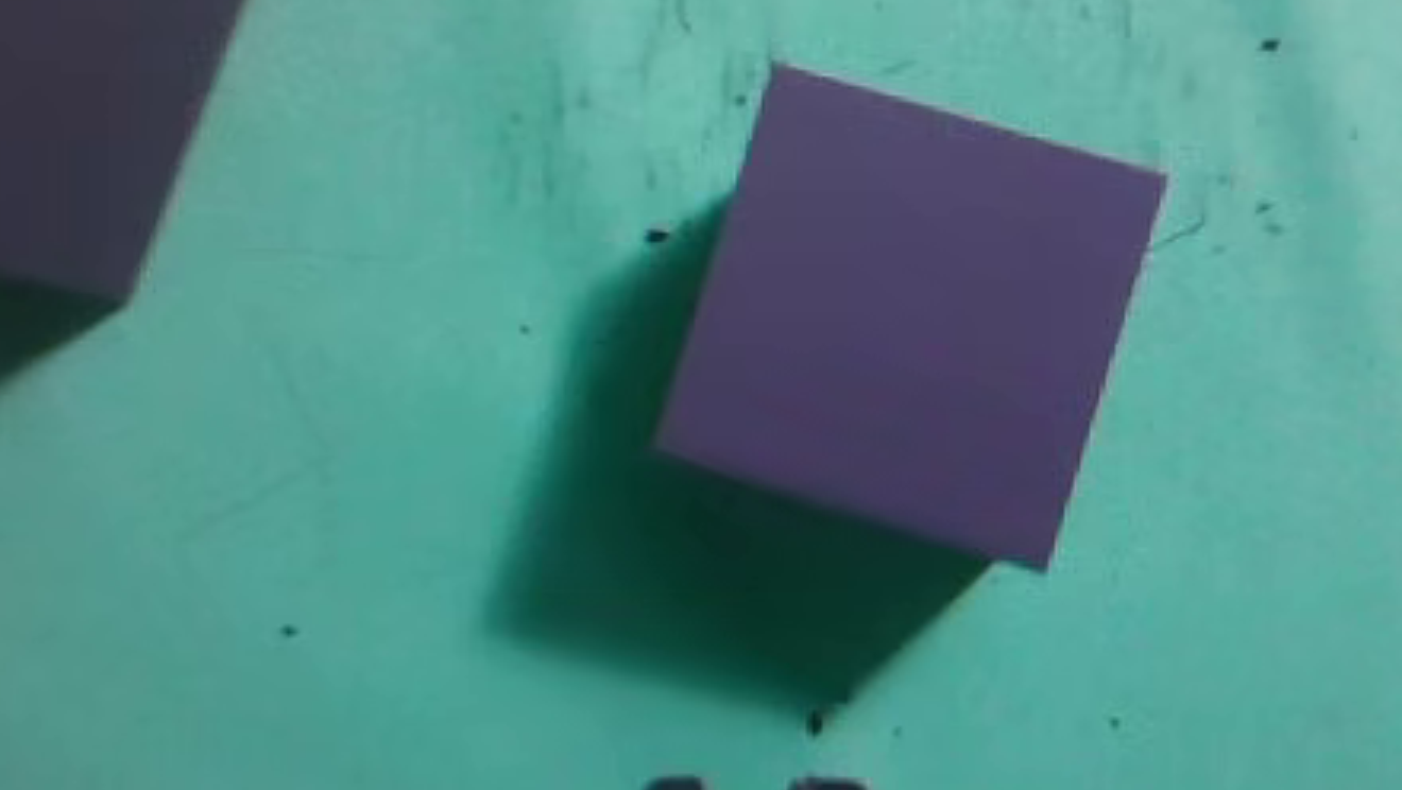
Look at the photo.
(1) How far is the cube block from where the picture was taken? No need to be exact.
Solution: 0.21 m.
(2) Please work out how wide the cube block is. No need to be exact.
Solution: 0.06 m.
